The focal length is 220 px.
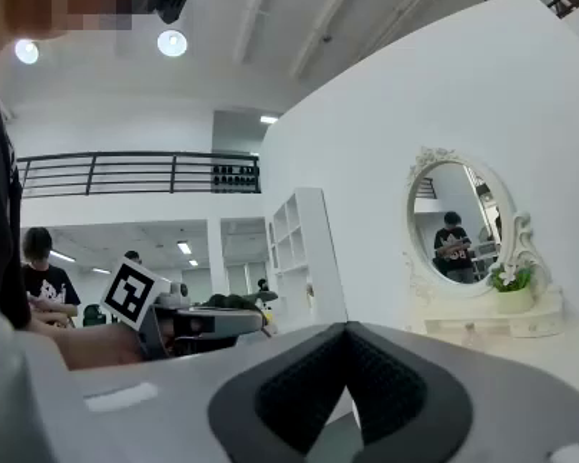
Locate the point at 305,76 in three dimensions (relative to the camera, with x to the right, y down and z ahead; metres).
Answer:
(0.248, -4.080, 4.979)

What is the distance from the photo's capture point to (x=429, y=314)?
0.90 meters

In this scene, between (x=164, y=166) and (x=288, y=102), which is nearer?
(x=164, y=166)

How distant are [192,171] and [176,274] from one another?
3.11m

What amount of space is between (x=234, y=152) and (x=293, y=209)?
375.6 centimetres

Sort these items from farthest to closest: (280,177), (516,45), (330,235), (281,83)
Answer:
(281,83) → (280,177) → (330,235) → (516,45)

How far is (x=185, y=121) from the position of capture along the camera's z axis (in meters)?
4.64

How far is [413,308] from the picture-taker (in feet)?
3.24

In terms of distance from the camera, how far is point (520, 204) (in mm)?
482

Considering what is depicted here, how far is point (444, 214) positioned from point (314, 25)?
5385 mm

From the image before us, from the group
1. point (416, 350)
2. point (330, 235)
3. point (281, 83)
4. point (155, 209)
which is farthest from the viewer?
point (281, 83)

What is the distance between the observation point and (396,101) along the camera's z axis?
1.01 m

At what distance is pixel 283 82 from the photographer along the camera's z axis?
5149 millimetres

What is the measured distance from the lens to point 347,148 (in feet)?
4.92

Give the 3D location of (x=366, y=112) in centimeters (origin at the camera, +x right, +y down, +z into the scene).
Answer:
(48.5, -80.7, 126.5)

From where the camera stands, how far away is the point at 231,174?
422.1cm

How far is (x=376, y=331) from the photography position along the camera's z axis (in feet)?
0.31

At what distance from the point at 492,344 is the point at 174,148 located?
17.612 feet

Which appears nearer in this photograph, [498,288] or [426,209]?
[498,288]

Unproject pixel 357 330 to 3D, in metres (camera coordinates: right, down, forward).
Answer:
(0.032, 0.050, 0.099)

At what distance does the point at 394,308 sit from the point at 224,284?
2.84m

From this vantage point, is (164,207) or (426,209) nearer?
(426,209)

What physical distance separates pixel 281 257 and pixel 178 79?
203.31 inches
